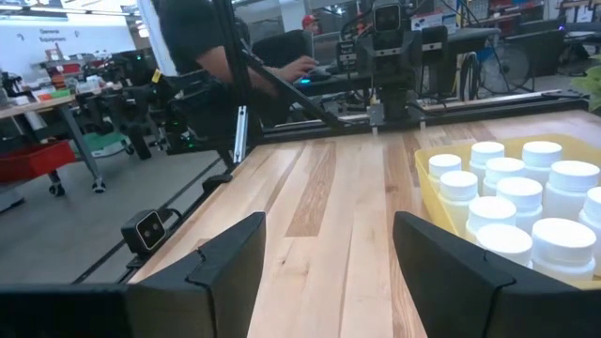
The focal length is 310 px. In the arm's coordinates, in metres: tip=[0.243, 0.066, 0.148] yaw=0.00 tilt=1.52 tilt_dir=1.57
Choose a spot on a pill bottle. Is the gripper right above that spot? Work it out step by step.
Pill bottle: at (564, 239)
Going straight down, the gripper lands: below the image
Error right in the image: about 0.163 m
Error up in the image: about 0.084 m
Image right, in the arm's axes = (cos(yaw), sin(yaw)) = (cos(0.00), sin(0.00)) = (1.000, 0.000)
Image up, in the arm's axes = (-sin(yaw), cos(yaw)) = (0.000, 1.000)
Move = error right * image right + error up * image up = 0.163 * (1.000, 0.000) + 0.084 * (0.000, 1.000) = (0.163, 0.084) m
Target = tip + move = (0.243, 0.066) + (0.163, 0.084) = (0.406, 0.150) m
Distance to move = sqrt(0.163^2 + 0.084^2) = 0.183 m
Lined up (within 0.02 m)? 0.183 >= 0.02, so no
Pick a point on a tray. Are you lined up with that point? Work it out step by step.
Tray: at (578, 150)
Going straight down, the gripper lands: below the image
Error right in the image: about 0.306 m
Error up in the image: about 0.245 m
Image right, in the arm's axes = (cos(yaw), sin(yaw)) = (cos(0.00), sin(0.00)) = (1.000, 0.000)
Image up, in the arm's axes = (-sin(yaw), cos(yaw)) = (0.000, 1.000)
Move = error right * image right + error up * image up = 0.306 * (1.000, 0.000) + 0.245 * (0.000, 1.000) = (0.306, 0.245) m
Target = tip + move = (0.243, 0.066) + (0.306, 0.245) = (0.549, 0.311) m
Distance to move = sqrt(0.306^2 + 0.245^2) = 0.392 m
Lined up (within 0.02 m)? 0.392 >= 0.02, so no
